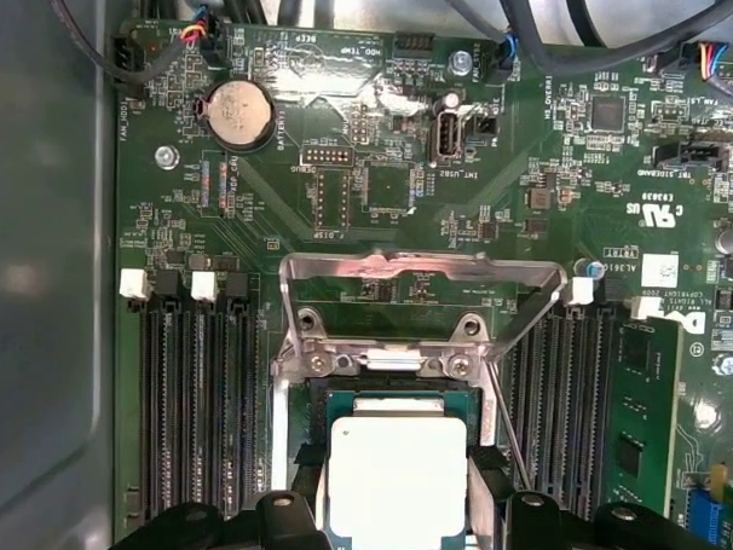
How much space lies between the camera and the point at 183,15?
17.1cm

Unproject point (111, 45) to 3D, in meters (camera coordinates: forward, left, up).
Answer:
(0.145, 0.077, 0.070)

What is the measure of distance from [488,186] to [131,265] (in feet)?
0.400

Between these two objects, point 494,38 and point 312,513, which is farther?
point 494,38

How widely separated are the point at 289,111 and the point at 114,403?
0.113m

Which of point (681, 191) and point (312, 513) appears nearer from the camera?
point (312, 513)

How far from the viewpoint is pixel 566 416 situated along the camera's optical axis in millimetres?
164

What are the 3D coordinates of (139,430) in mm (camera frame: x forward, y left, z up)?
(159, 76, -52)

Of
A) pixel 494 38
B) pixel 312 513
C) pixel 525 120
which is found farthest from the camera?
pixel 525 120

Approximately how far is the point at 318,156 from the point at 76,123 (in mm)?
71

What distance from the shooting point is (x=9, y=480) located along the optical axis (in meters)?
0.114

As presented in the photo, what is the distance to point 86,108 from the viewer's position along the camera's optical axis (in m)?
0.142

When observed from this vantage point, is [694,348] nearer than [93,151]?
No

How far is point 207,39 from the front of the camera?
0.139 m

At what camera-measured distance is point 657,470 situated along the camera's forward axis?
0.138m

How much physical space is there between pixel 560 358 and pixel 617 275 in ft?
0.118

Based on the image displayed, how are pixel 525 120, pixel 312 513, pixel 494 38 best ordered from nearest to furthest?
pixel 312 513 → pixel 494 38 → pixel 525 120

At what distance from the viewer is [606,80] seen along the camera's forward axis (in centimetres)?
16.3

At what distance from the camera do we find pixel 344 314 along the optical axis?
0.162 meters

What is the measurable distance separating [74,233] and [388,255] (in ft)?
0.312

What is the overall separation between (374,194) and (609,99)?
0.287ft

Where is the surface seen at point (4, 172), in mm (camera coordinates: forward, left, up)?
(108, 82, 23)

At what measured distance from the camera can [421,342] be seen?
0.527 feet
